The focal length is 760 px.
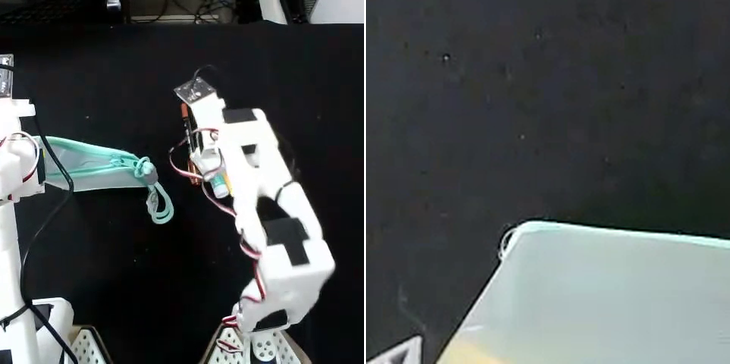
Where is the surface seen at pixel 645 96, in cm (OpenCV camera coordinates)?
(3.1, -2.7, 25.3)

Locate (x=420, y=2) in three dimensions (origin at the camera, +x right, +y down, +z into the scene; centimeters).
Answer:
(-4.2, -5.9, 25.4)

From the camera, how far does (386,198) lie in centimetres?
24.5

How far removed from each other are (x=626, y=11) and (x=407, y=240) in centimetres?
10.4

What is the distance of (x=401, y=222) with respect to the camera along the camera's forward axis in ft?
0.801

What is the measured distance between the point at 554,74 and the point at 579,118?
0.66 inches

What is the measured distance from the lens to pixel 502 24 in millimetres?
256

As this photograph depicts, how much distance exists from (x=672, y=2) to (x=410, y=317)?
0.435 feet

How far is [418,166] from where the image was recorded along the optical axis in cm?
24.7

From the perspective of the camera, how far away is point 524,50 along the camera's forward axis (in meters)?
0.255

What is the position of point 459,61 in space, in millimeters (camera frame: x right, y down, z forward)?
(-29, -40, 253)

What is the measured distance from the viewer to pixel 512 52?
0.836 feet

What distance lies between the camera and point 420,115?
24.9cm

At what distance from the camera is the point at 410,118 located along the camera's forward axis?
249 millimetres

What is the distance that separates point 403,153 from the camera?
0.247 metres
